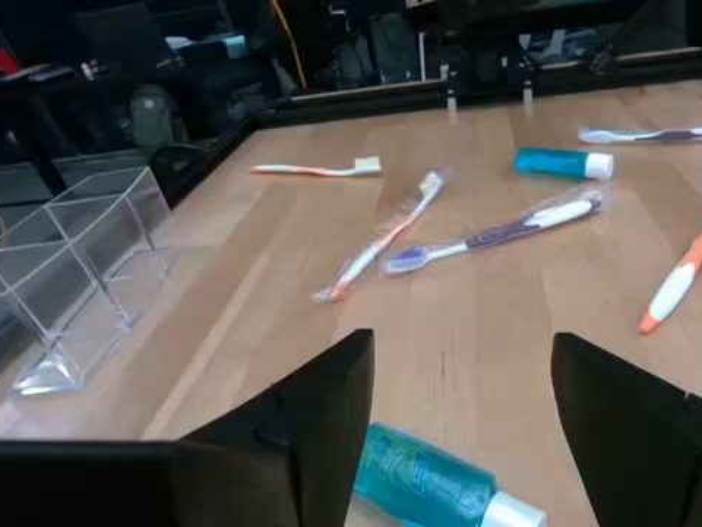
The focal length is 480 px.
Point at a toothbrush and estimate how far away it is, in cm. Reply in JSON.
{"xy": [416, 256], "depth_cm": 37.5}
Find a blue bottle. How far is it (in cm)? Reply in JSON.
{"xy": [416, 480], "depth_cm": 20.9}
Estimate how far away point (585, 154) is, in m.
0.454
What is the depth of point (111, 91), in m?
2.051
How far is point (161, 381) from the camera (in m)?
0.307
